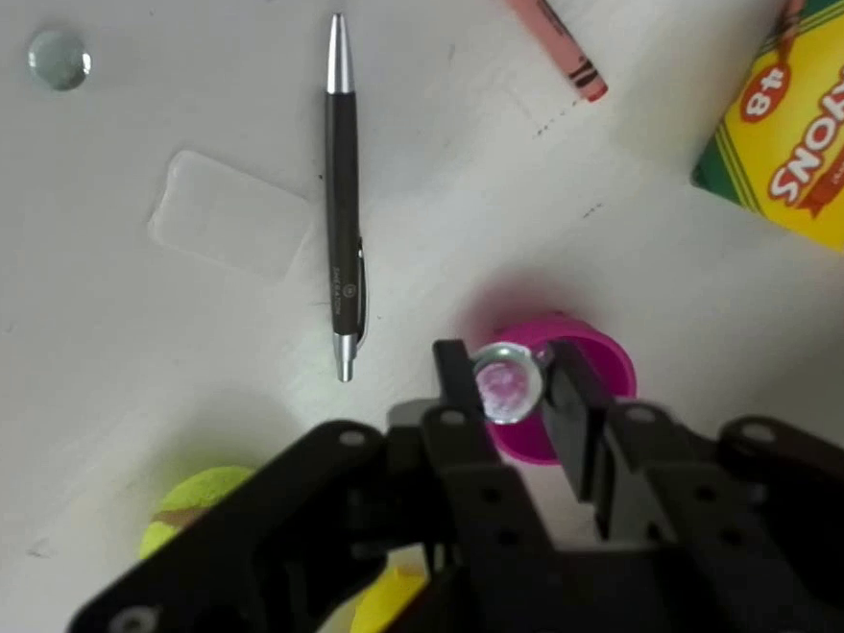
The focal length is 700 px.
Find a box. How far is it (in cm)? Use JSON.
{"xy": [831, 133], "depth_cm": 20.7}
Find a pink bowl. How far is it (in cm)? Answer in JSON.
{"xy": [614, 357], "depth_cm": 25.6}
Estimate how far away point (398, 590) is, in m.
0.315
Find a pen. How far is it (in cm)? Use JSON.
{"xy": [342, 204], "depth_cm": 25.3}
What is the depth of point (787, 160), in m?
0.220
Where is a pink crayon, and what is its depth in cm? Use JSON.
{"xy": [541, 25], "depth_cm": 24.0}
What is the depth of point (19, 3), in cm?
22.4
